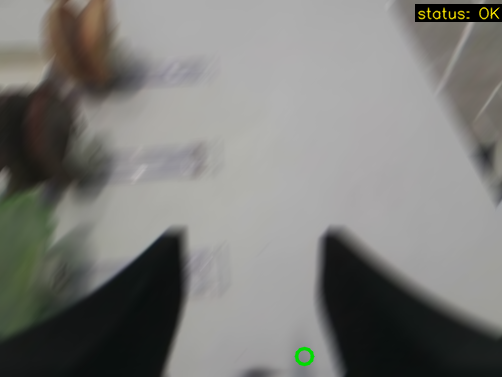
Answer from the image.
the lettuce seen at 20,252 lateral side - left
